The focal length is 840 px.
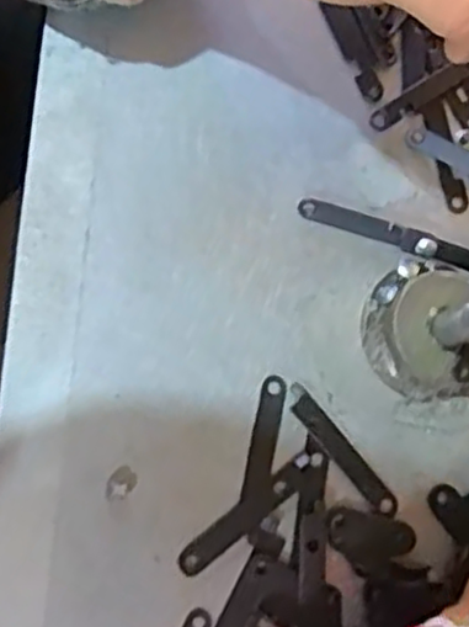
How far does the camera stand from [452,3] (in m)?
0.207

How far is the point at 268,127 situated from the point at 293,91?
0.060ft

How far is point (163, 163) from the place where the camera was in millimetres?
310

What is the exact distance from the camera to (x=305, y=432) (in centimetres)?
30.1

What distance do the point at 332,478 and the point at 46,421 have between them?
0.100 m

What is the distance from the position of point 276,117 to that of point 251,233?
0.150 feet

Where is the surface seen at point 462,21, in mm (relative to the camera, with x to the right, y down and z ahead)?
(60, -76, 209)

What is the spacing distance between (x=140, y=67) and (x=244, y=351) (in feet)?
0.375

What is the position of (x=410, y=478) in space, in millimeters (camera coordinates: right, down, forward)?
(61, 56, 303)

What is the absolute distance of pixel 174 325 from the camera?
30.5 centimetres

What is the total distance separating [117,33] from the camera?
31.5 centimetres

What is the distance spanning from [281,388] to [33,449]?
86 millimetres

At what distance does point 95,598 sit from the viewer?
0.296m

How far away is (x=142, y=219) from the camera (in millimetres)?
308

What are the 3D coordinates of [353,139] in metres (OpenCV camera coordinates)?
(0.046, -0.066, 0.314)

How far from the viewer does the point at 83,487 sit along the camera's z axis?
0.975 feet

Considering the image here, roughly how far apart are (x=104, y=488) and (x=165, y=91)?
0.143 metres

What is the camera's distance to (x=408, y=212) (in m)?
0.310
